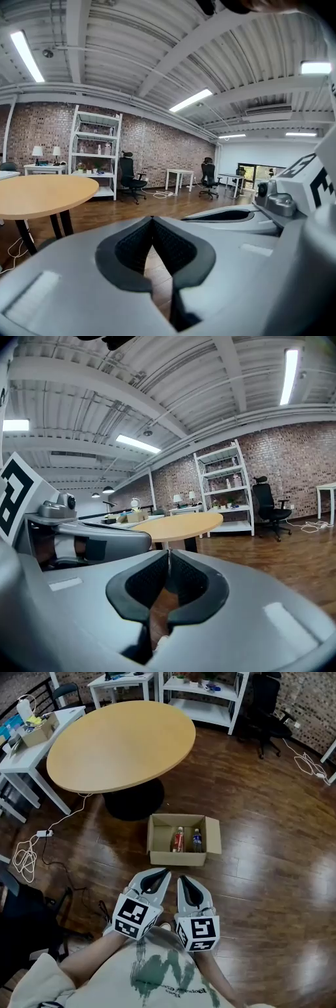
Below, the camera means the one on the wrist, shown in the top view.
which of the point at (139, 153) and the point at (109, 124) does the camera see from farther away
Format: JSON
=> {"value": "point at (139, 153)"}
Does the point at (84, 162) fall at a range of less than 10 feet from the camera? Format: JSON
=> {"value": true}
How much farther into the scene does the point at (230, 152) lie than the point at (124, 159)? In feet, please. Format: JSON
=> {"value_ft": 9.7}
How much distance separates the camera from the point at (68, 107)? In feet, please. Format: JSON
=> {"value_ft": 4.8}
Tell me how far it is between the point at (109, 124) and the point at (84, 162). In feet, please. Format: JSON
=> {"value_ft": 3.9}
